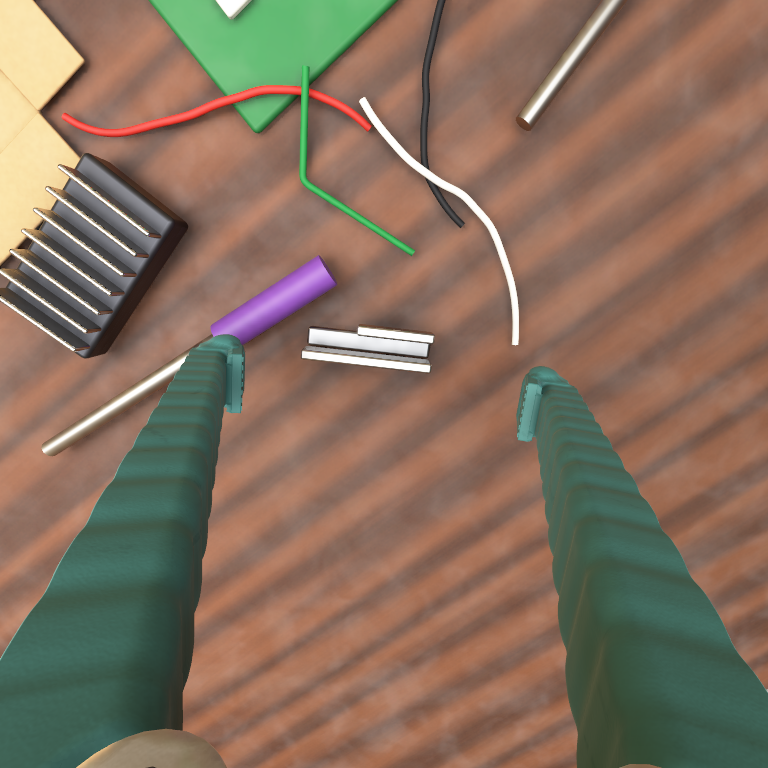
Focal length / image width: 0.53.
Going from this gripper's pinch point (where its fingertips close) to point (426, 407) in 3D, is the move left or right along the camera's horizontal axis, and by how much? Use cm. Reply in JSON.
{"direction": "right", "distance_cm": 3.7}

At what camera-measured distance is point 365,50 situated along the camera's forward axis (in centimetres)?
30.1

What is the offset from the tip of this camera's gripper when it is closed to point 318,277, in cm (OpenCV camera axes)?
(-4.8, -7.8, 1.0)

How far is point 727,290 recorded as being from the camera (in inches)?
13.46

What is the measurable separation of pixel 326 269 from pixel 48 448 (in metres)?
0.274

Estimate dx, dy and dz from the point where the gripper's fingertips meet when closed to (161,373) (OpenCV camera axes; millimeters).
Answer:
(-176, -8, 34)

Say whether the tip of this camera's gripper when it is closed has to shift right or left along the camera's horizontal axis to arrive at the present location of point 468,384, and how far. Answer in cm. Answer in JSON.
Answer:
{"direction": "right", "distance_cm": 7.2}

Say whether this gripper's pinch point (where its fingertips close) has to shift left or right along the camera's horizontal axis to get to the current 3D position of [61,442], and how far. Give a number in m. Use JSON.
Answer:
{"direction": "left", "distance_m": 0.265}

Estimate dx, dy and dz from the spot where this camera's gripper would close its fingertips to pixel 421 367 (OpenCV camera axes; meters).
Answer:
(0.029, -0.012, 0.020)

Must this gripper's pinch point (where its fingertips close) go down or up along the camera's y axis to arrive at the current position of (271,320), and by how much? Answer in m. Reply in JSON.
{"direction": "up", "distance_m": 0.048}

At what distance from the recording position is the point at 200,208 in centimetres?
32.6

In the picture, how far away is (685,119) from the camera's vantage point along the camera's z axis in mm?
312

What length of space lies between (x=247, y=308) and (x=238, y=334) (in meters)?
0.021

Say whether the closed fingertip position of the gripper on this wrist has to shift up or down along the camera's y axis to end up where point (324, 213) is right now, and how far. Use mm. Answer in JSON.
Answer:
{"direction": "up", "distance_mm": 130}

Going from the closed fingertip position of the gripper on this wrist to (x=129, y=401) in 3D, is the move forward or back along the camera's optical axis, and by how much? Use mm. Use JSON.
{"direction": "forward", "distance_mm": 39}

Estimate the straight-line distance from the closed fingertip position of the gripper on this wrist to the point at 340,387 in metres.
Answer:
0.068

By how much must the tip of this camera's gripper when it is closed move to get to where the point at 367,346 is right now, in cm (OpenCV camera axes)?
(-1.3, -3.0, 4.1)

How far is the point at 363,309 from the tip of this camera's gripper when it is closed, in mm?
74

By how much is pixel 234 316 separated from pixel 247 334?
0.053 feet

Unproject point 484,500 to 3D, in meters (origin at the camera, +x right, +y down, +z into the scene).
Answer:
(0.091, 0.106, 0.386)
